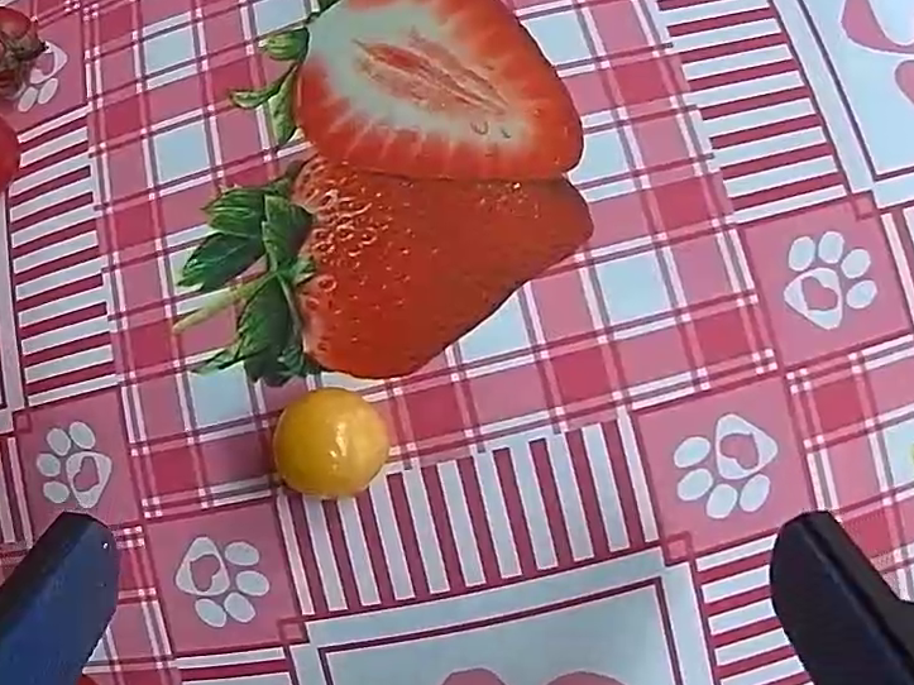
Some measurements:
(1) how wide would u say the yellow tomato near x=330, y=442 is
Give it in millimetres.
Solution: 19
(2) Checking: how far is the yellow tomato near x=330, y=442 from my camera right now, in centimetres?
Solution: 12.6
